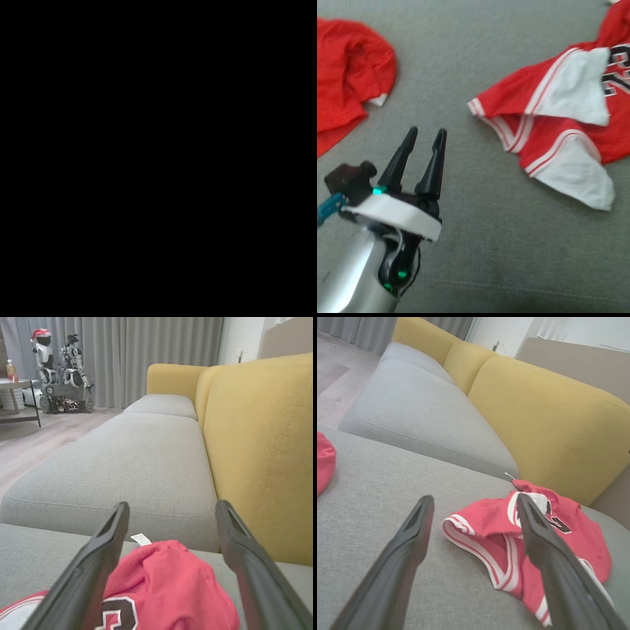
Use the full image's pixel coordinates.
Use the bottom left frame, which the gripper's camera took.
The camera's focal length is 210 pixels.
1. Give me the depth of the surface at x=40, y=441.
1.940 metres
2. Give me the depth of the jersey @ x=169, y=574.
0.257 metres
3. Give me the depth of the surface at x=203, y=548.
0.484 metres
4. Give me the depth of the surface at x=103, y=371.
3.450 metres
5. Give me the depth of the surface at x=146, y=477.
0.581 metres
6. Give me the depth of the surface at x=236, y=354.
2.047 metres
